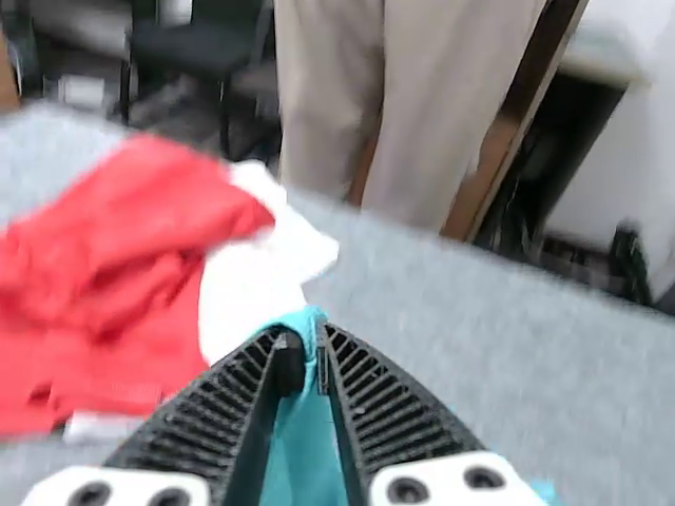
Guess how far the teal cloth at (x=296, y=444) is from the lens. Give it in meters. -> 0.13
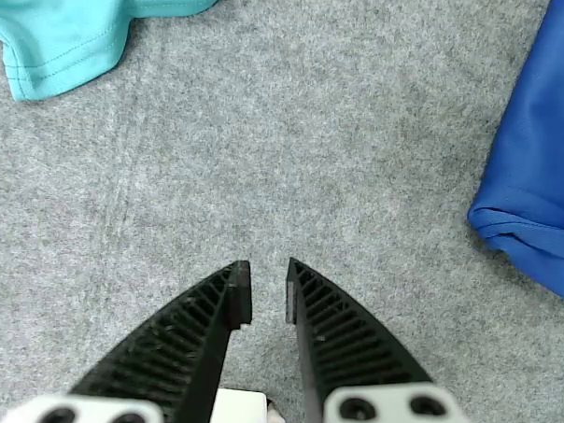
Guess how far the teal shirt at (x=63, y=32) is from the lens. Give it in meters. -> 0.22
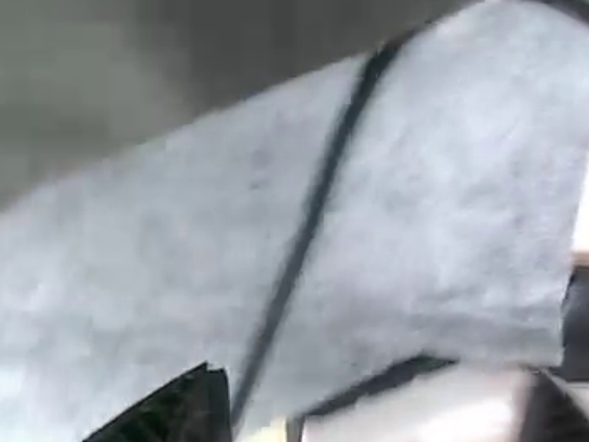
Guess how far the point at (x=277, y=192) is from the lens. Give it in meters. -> 0.15
